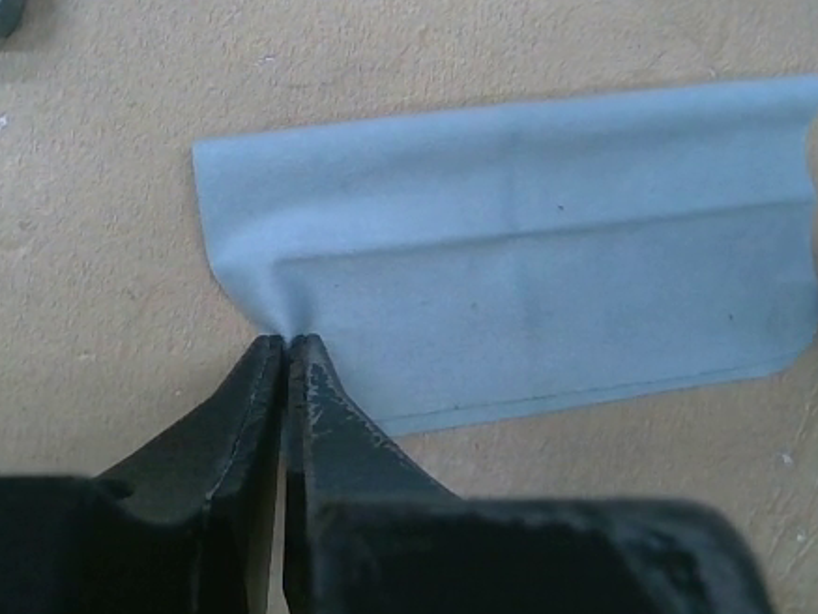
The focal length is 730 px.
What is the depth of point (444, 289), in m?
0.16
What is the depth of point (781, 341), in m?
0.17
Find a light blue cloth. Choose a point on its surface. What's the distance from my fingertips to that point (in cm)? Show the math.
Where the fingertips would meet: at (287, 352), depth ≈ 14.8 cm
Light blue cloth: at (498, 261), depth ≈ 15.7 cm
Forward = object depth - fingertip depth = 15.7 - 14.8 = 0.9 cm
Right of the fingertips ≈ 4.5 cm
Down from the fingertips ≈ -1.8 cm
Straight-line distance = √(forward² + right² + down²) = √(0.9² + 4.5² + (-1.8)²) = 4.9 cm
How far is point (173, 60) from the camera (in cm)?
14.7
